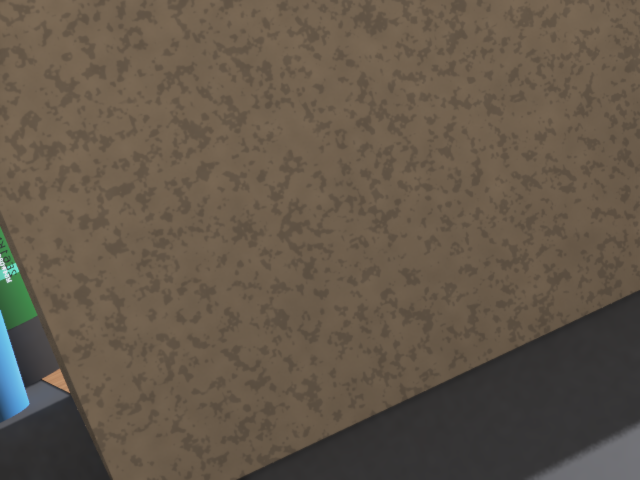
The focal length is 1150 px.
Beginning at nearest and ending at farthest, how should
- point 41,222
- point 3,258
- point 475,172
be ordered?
point 41,222 → point 475,172 → point 3,258

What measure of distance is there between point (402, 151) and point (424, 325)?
0.066 m

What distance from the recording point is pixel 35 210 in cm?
38.9

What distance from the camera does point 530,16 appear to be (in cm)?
43.9

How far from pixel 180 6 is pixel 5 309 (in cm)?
42.1

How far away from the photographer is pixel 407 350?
42.8cm

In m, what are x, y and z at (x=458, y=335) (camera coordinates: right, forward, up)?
(0.052, 0.434, -0.036)

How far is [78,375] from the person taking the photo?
1.294 feet

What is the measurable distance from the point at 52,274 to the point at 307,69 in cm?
11.6

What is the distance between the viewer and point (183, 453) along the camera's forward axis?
406mm

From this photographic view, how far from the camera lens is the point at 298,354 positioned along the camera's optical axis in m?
0.416

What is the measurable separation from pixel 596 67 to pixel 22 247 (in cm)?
22.8

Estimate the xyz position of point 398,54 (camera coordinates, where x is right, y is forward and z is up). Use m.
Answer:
(0.029, 0.424, 0.069)

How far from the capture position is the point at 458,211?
0.433 meters

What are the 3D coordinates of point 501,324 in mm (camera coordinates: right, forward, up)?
(70, 439, -32)

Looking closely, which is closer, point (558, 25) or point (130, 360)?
point (130, 360)

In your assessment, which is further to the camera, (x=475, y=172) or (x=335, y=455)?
(x=475, y=172)

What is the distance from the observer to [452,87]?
1.412 ft

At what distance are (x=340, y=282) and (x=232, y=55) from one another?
0.298ft

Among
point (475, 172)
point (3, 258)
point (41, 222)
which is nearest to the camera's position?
point (41, 222)

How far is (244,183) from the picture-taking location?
0.409 m

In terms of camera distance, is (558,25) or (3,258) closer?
(558,25)

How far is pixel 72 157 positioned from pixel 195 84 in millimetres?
50
